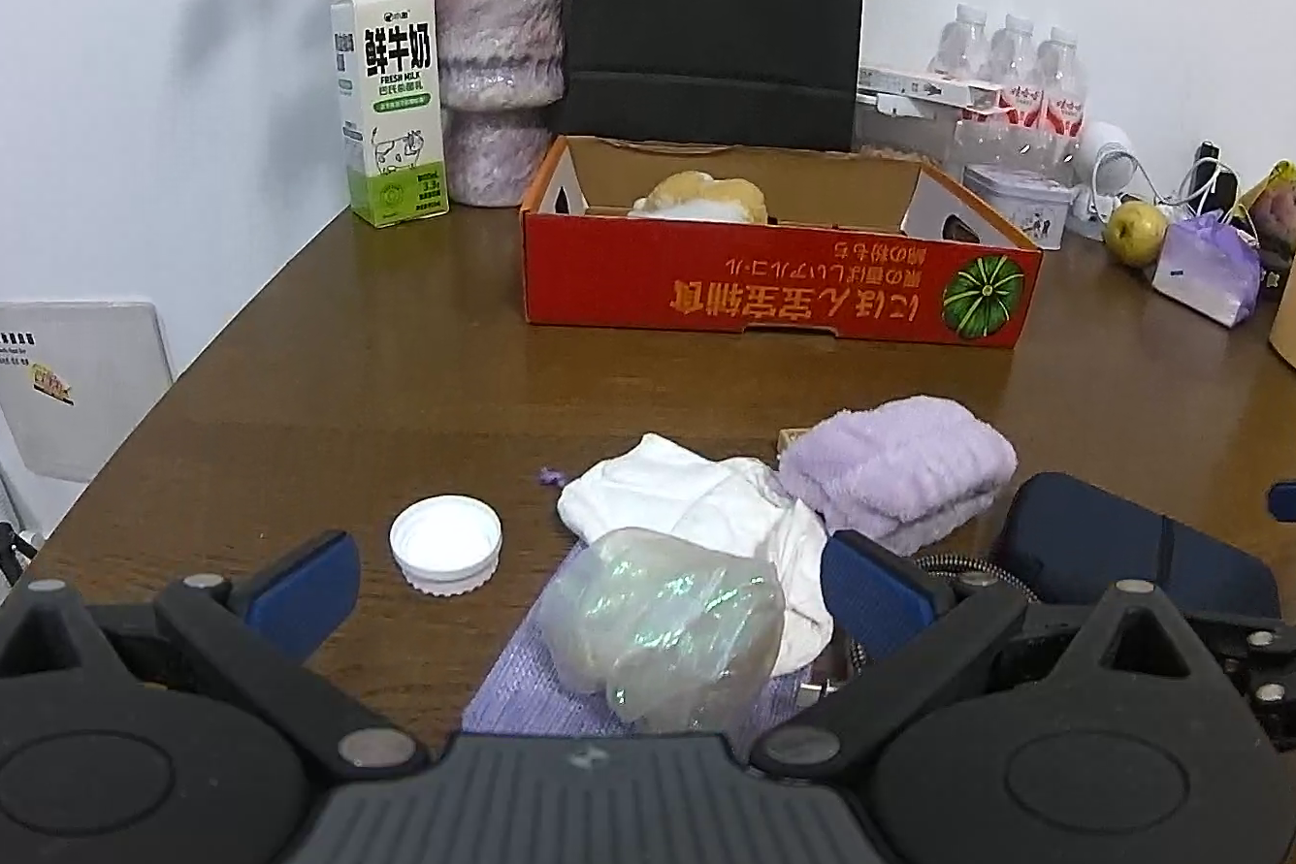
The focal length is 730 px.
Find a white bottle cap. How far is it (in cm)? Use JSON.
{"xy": [444, 543], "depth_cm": 25.2}
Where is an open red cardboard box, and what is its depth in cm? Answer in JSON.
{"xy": [778, 285], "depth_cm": 41.4}
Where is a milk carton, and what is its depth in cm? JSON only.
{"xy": [389, 96], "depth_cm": 56.1}
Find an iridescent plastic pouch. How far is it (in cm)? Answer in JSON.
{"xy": [673, 643], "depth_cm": 17.1}
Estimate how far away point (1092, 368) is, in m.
0.406
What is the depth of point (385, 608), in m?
0.244
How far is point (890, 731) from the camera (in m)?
0.061
